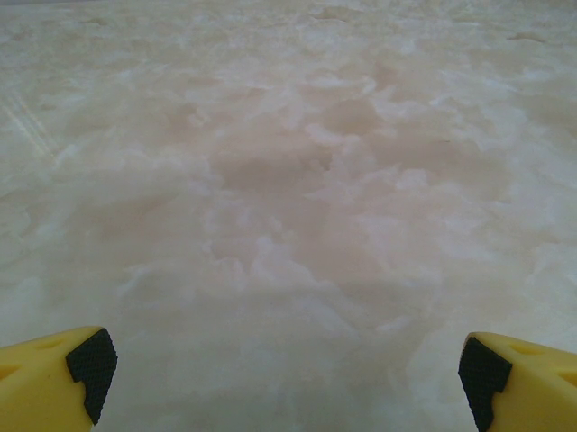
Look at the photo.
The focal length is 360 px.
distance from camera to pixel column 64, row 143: 21.9 centimeters.
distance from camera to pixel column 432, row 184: 19.2 centimeters.
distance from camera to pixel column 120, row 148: 21.5 centimeters.
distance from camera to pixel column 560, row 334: 14.3 centimeters.
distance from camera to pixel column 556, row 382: 6.5 centimeters.
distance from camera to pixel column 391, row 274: 16.1 centimeters.
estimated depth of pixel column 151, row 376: 13.8 centimeters.
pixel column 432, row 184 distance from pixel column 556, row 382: 13.9 centimeters.
